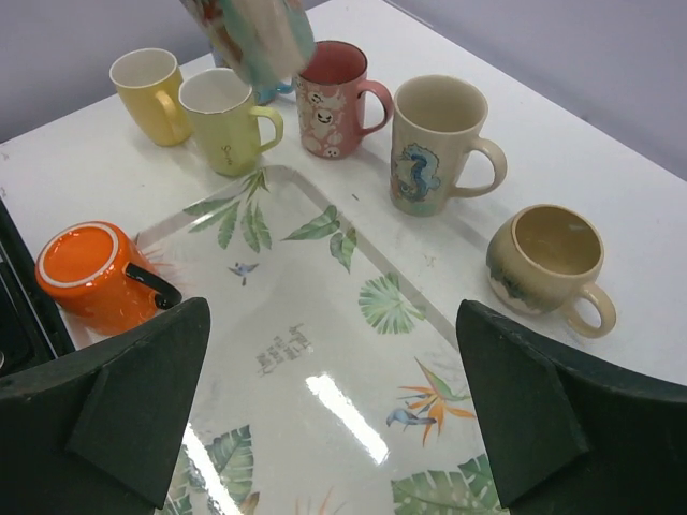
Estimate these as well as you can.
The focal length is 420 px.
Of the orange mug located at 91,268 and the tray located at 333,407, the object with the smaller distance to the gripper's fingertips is the tray.
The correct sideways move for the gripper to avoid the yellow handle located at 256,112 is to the right.
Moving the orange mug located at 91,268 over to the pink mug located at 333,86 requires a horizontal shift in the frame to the right.
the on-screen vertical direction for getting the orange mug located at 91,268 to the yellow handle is up
